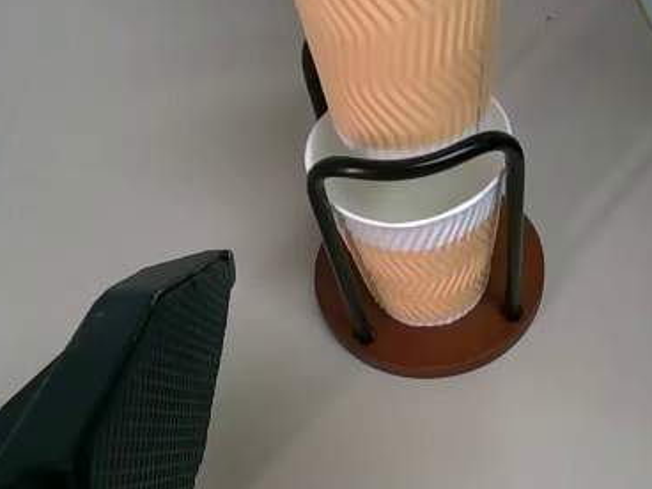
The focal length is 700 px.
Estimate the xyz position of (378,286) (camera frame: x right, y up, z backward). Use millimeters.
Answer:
(21, -17, -281)

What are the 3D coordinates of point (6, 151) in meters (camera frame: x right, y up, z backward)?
(-0.192, 0.056, -0.433)

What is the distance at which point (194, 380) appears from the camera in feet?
0.29

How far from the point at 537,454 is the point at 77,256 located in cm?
24.9

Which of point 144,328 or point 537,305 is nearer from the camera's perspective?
point 144,328

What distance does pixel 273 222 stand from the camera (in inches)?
14.07

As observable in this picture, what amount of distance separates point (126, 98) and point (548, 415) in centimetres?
30.9

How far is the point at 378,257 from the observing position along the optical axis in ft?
0.83

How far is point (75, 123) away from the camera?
43.4 centimetres

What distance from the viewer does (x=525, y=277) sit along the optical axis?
1.000ft

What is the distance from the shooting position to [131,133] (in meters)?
0.42

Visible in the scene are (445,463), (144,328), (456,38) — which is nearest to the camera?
(144,328)

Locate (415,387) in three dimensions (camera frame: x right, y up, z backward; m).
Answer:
(0.038, -0.060, -0.295)

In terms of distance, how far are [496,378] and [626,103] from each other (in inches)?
6.66

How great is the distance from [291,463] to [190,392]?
0.22 metres

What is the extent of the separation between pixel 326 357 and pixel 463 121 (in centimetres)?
13.8

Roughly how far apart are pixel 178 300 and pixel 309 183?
0.483 ft

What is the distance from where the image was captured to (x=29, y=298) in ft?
1.20

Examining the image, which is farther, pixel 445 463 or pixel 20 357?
pixel 20 357

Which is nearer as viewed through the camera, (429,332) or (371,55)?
(371,55)

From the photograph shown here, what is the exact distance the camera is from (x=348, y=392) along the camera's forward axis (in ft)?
0.99

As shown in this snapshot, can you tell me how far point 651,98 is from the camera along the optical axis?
0.35m

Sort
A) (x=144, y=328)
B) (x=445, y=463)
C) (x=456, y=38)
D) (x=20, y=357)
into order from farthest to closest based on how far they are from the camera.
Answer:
(x=20, y=357) > (x=445, y=463) > (x=456, y=38) > (x=144, y=328)
